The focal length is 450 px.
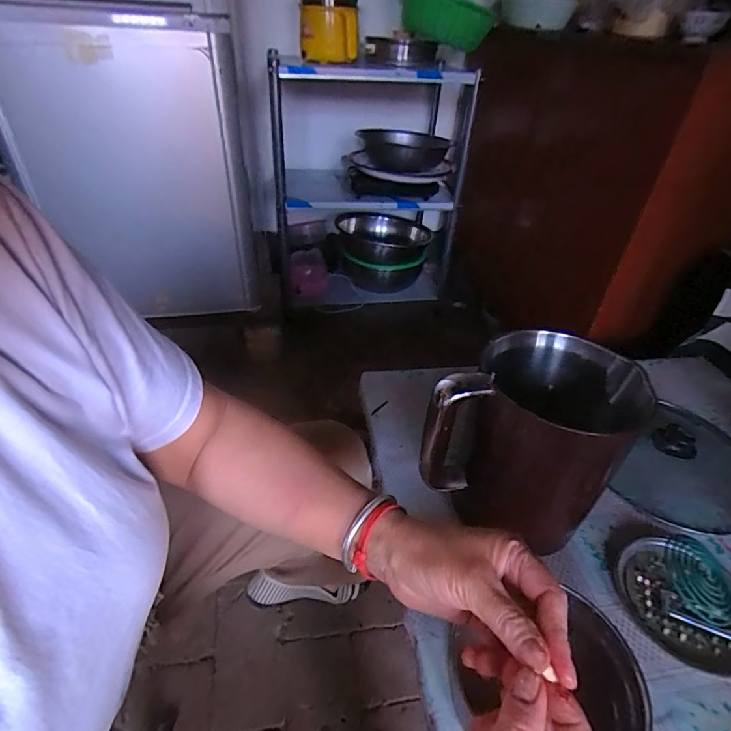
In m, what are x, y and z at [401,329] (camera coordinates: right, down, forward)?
(0.133, -0.130, 1.634)

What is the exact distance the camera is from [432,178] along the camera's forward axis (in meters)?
1.39

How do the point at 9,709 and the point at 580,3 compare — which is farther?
the point at 580,3

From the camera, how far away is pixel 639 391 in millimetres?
470

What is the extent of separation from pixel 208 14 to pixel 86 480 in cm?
97.8

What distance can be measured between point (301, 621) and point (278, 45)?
1.53 m

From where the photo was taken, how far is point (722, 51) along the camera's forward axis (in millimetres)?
936

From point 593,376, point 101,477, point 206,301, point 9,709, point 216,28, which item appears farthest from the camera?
point 206,301

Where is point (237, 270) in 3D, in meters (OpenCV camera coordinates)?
(-0.346, -0.258, 1.202)

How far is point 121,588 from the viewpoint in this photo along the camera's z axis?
271 mm

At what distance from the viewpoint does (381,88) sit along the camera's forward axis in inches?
58.98

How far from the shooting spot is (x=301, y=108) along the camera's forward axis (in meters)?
1.47

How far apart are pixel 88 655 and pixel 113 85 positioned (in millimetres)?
1079

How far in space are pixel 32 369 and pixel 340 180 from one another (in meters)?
1.49

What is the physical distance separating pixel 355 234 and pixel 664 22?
1.05 m

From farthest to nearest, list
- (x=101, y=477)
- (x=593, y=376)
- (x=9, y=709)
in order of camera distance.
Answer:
(x=593, y=376)
(x=101, y=477)
(x=9, y=709)

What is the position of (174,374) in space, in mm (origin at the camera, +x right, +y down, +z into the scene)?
(-146, 7, 342)

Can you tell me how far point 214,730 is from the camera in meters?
0.70

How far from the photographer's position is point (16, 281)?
22.8 centimetres

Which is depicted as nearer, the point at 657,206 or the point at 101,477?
the point at 101,477

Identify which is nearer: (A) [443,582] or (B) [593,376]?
(A) [443,582]

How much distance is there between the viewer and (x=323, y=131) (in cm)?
150.2

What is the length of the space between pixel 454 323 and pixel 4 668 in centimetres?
156.0
